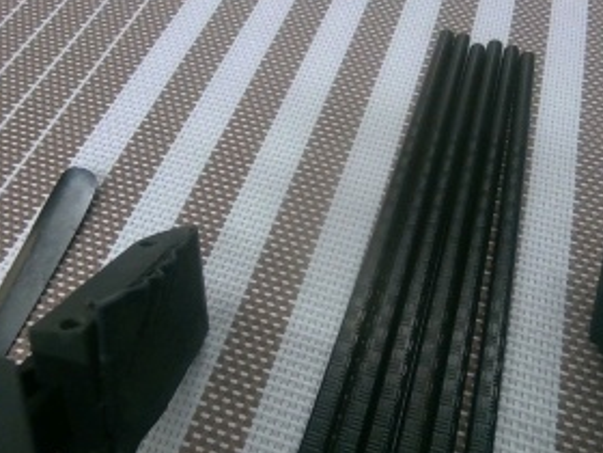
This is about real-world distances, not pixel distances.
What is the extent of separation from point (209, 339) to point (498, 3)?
5.21 inches

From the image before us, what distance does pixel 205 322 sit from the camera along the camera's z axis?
99mm

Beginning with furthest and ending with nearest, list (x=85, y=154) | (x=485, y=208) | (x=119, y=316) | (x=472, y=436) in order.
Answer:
(x=85, y=154)
(x=485, y=208)
(x=472, y=436)
(x=119, y=316)

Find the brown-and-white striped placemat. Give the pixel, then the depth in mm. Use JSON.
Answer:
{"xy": [255, 175], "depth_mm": 120}

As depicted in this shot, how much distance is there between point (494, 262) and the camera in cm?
10.1

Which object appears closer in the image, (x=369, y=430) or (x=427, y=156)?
(x=369, y=430)

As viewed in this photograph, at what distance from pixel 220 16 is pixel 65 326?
4.63 inches

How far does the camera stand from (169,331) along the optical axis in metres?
0.075

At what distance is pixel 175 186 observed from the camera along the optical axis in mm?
120

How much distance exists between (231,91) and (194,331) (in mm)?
74

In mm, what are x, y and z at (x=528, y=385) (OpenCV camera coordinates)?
(46, 32, 91)

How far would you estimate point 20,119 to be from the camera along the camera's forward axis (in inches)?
5.31

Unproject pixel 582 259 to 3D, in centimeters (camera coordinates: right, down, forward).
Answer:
(6.5, 0.8, 10.1)

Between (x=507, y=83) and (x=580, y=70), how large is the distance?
25mm

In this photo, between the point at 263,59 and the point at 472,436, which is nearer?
the point at 472,436

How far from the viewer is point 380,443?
0.086 meters

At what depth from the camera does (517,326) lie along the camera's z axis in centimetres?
9.6

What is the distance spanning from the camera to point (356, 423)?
3.46 inches
